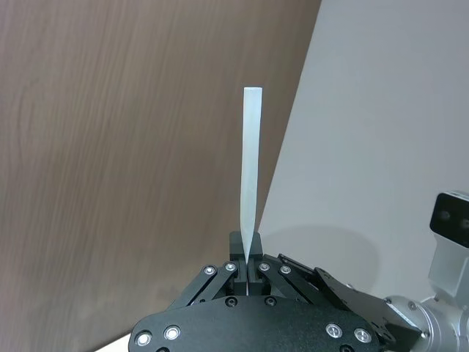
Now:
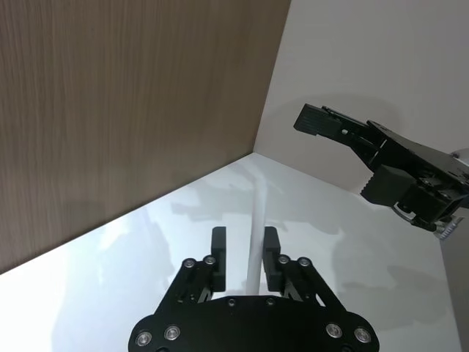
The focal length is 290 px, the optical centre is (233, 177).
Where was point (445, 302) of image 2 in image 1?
out of view
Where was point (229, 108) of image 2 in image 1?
[225, 236]
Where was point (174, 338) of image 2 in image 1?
on the gripper
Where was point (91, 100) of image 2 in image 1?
[114, 237]
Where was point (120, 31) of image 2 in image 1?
[145, 187]
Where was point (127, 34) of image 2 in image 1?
[150, 188]
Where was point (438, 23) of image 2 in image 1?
[395, 177]
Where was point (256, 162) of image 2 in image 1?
hidden
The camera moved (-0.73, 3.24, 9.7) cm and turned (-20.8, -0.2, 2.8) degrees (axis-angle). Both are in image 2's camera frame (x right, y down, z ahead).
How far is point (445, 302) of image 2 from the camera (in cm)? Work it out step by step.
Match in image 1: out of view, so can't triangulate
Depth ~ 45.8 cm
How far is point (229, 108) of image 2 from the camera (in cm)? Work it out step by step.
Match in image 1: (225, 236)
Lens distortion: small
With the camera's turn undone = (225, 236) rotated by (20.8, 0.2, -2.8) degrees = (226, 130)
Disparity in y = 130 - 108 = 22 px
Pixels from centre = 130 - 177 = -47 px
Depth = (focal length * move down - pixels from centre * move ahead) / disparity = (290 * 3.24 - (-47) * 9.7) / 22 = (939.6 - (-455.9)) / 22 = 1395.5 / 22 = 63.4 cm
